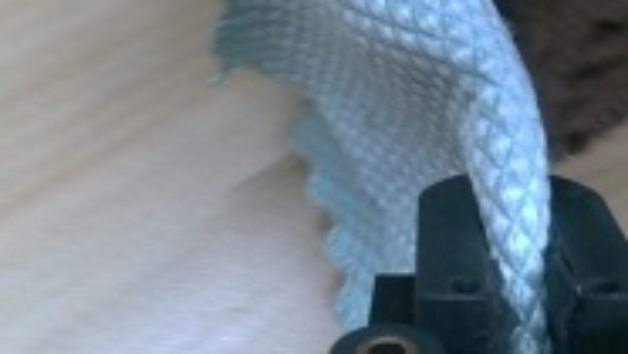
Q1. What's the distance from my viewpoint to the surface at x=622, y=160 in mm?
A1. 159 mm.

Q2. Check which of the surface at x=531, y=244 and the surface at x=592, y=109 is farther from the camera.
A2. The surface at x=592, y=109.

Q3. Estimate the distance between the camera and the surface at x=548, y=183. Report lengths in mm.
A3. 98 mm.

Q4. What's the spatial distance between the surface at x=548, y=183 and the surface at x=592, y=109 in mm?
A4. 56 mm.

Q5. distance from camera to the surface at x=349, y=274 in mm?
A5. 145 mm.

Q6. In the actual world, the surface at x=622, y=160 is how far from the surface at x=531, y=244 in mm?
A6. 86 mm.

